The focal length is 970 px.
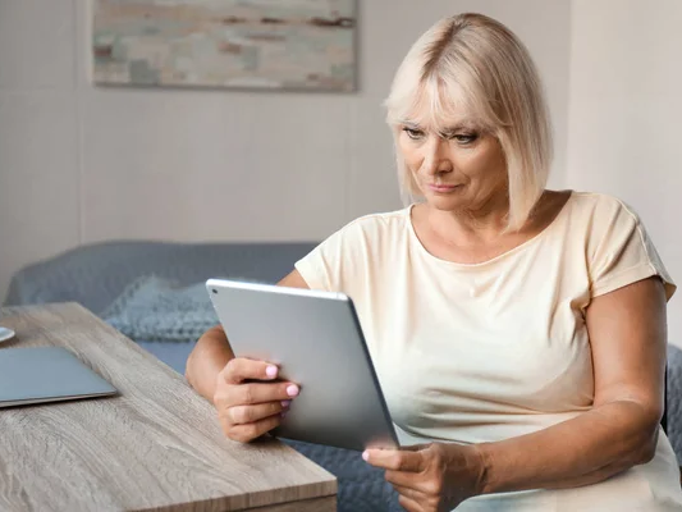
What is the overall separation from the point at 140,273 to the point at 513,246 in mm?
1677

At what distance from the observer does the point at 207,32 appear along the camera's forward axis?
297 cm

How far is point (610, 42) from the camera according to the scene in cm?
315

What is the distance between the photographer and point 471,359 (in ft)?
4.45

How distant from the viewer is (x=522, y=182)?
139cm

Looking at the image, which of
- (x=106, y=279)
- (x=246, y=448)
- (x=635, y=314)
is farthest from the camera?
(x=106, y=279)

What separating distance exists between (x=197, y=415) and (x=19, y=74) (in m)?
1.94

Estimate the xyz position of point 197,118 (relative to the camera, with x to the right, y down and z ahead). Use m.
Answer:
(-0.44, -0.43, 3.02)

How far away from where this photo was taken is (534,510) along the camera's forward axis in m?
1.26

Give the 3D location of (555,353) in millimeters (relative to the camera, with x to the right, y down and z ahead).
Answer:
(294, 134, 1321)

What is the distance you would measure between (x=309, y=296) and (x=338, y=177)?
2.26 metres

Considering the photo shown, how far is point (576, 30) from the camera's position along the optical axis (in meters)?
3.38

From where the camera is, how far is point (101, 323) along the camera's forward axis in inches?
68.2

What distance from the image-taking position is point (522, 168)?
4.57ft

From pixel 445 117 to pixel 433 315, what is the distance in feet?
0.93

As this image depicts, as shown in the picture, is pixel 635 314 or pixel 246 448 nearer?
pixel 246 448

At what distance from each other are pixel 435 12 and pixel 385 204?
0.66 m

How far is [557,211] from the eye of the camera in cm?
144

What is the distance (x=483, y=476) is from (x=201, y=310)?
1.53 meters

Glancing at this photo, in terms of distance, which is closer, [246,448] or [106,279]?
[246,448]

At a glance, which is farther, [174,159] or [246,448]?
[174,159]

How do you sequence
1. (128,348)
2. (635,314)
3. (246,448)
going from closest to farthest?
(246,448), (635,314), (128,348)

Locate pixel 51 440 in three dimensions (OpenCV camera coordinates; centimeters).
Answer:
(-32, 20, 107)
